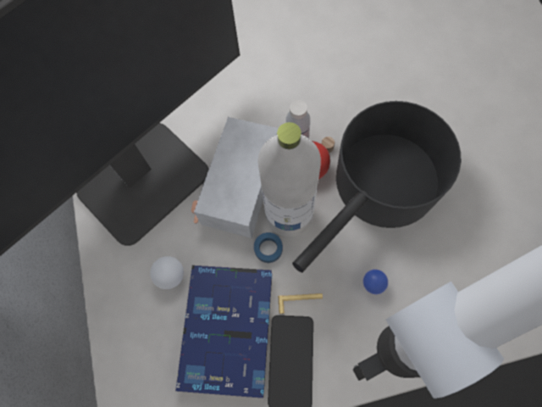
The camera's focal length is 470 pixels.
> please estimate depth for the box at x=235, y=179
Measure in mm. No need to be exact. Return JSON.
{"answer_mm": 821}
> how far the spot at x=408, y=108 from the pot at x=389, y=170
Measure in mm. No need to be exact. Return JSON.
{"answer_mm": 125}
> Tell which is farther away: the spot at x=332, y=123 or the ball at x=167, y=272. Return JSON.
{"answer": "spot at x=332, y=123"}
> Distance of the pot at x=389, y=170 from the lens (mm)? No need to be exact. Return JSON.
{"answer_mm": 891}
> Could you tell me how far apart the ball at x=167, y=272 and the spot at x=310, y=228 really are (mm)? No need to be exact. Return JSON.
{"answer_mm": 268}
